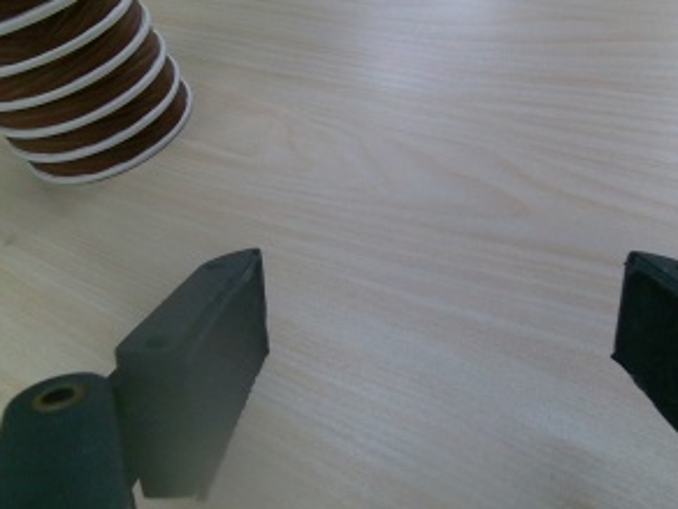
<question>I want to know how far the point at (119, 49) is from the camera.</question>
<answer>It's roughly 0.224m from the lens.</answer>
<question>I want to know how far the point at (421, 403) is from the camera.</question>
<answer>It's roughly 0.150m from the lens.</answer>
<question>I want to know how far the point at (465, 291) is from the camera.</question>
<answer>It's roughly 0.169m from the lens.</answer>
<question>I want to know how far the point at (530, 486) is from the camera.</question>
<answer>It's roughly 0.129m from the lens.</answer>
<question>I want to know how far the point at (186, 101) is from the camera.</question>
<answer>It's roughly 0.270m from the lens.</answer>
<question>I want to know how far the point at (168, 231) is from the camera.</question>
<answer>It's roughly 0.221m from the lens.</answer>
